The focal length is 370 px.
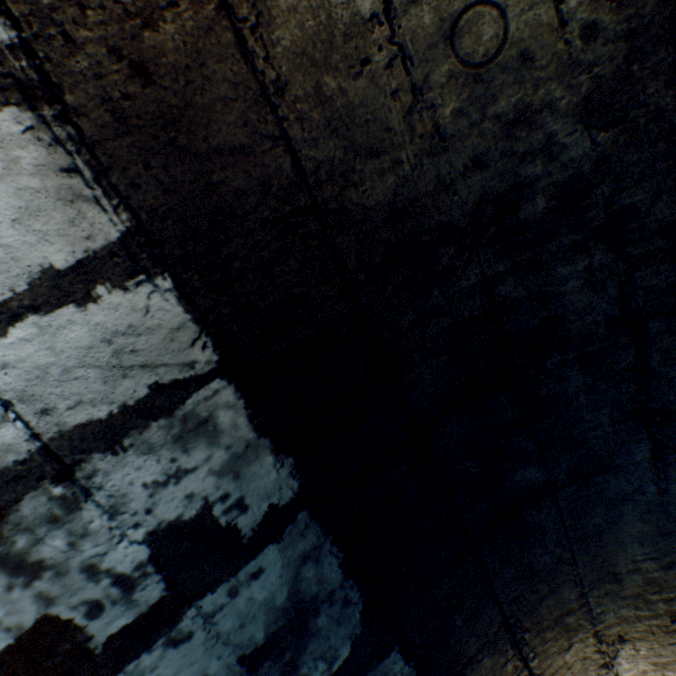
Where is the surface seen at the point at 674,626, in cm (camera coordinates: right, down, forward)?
(132, 113, 149)

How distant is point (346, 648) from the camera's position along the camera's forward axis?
1015mm

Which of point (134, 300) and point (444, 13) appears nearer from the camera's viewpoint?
point (134, 300)

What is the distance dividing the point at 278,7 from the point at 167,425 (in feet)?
2.75

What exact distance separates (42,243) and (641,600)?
2.18 metres

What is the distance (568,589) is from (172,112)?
1906 millimetres

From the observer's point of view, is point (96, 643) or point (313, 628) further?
point (313, 628)

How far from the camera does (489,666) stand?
1.33 metres

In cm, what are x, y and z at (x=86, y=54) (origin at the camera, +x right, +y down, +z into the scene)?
(-42, -47, 61)

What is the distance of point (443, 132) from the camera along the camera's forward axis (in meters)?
0.85

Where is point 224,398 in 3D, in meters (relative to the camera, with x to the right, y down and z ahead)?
(-0.24, 0.13, 0.78)

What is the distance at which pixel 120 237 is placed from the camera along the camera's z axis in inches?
25.9

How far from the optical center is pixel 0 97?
56 cm

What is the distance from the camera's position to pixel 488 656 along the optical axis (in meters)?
1.32

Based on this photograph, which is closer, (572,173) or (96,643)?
(96,643)

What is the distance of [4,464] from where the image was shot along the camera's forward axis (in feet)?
2.01

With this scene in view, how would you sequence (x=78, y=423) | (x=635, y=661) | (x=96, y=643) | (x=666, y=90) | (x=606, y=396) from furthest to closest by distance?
(x=635, y=661), (x=606, y=396), (x=666, y=90), (x=96, y=643), (x=78, y=423)

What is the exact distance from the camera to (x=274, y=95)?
29.2 inches

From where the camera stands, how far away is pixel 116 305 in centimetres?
67

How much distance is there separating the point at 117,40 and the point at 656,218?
1.17 metres

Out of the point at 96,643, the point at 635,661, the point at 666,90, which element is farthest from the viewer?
the point at 635,661

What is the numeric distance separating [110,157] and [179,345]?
35 centimetres

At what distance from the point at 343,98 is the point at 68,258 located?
62 centimetres
